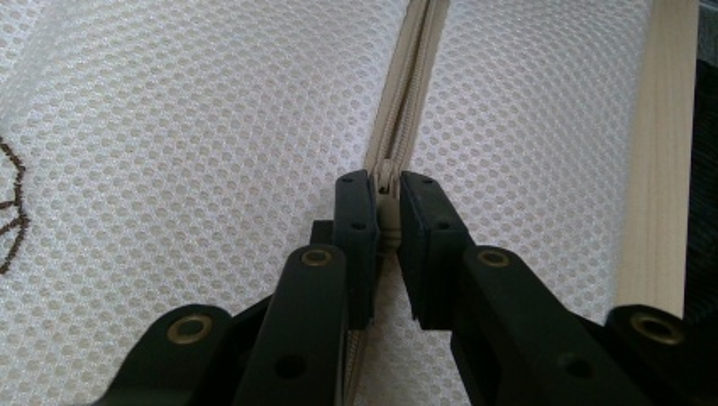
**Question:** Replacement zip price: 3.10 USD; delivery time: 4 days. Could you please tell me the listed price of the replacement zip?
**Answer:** The replacement zip is listed at 3.10 USD.

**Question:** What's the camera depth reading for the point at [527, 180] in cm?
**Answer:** 11.4 cm

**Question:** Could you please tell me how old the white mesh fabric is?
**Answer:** I'm afraid the age of the mesh fabric can't be told from this photo.

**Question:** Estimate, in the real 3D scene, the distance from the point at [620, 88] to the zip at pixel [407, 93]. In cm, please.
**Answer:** 8.2 cm

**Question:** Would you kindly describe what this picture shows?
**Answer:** A black two-fingered gripper is closed around the slider of a beige zip on white mesh fabric, with a strip of pale wood-like material on the right and part of a brown stitched-looking design on the left.

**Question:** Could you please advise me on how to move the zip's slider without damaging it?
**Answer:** Please grip the slider gently but firmly and pull it smoothly along the line of the teeth, keeping the fabric flat and clear.

